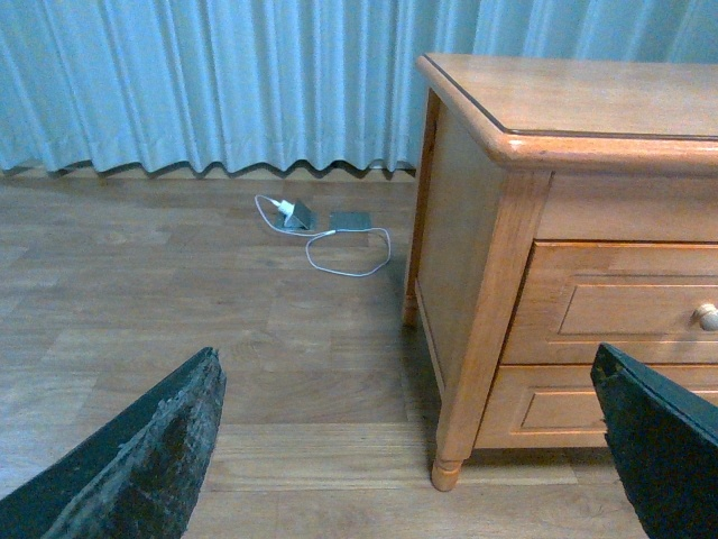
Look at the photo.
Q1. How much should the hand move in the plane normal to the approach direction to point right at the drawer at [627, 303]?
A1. 25.3 cm to the right; 17.0 cm down

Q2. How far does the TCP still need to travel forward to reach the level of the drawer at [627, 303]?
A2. 28.4 cm

